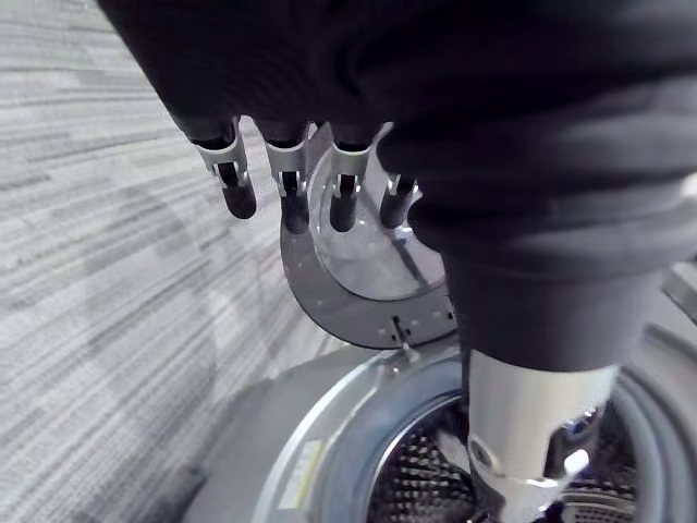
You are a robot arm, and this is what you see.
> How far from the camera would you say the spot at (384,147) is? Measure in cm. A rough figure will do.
7cm
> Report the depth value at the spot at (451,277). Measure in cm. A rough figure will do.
7cm
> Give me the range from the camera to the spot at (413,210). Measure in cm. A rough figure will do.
7cm
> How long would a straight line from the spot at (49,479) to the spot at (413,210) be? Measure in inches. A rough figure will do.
24in
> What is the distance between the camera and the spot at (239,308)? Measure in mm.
766mm
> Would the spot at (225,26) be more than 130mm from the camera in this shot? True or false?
false
